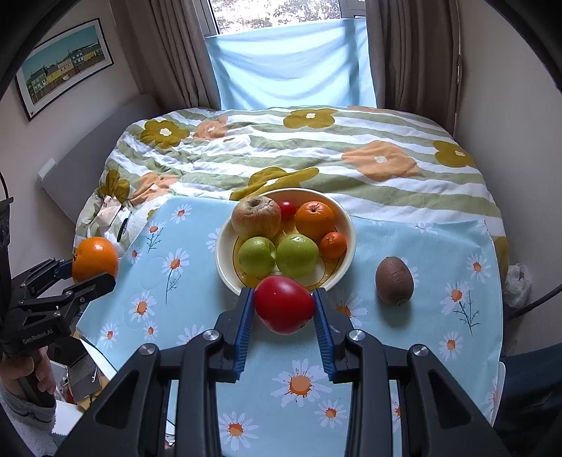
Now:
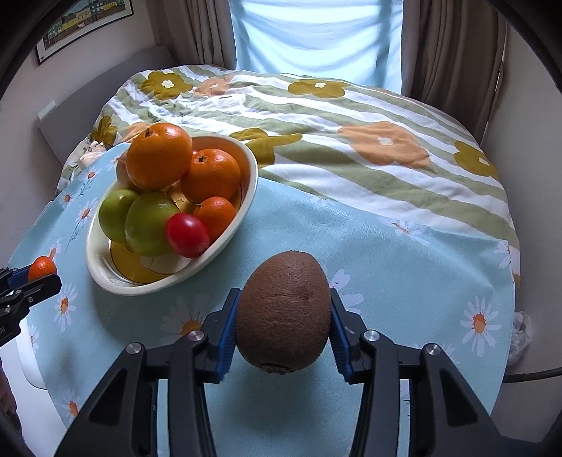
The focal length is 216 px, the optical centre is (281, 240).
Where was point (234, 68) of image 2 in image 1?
[219, 107]
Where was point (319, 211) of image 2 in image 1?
[379, 228]
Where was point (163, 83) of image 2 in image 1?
[161, 132]
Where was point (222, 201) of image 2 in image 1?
[336, 234]
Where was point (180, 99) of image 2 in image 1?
[182, 146]
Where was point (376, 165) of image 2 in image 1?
[380, 182]
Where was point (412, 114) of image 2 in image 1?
[393, 126]
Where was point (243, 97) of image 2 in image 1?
[248, 138]
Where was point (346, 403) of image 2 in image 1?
[429, 319]
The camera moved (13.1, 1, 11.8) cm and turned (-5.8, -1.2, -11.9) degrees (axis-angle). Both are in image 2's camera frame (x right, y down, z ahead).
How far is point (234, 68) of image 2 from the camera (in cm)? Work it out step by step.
Same point in image 1: (219, 107)
Lens distortion: too large to triangulate
Depth: about 117.9 cm
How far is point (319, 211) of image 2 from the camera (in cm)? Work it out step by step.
Same point in image 1: (379, 228)
Lens distortion: too large to triangulate
Depth: about 19.5 cm
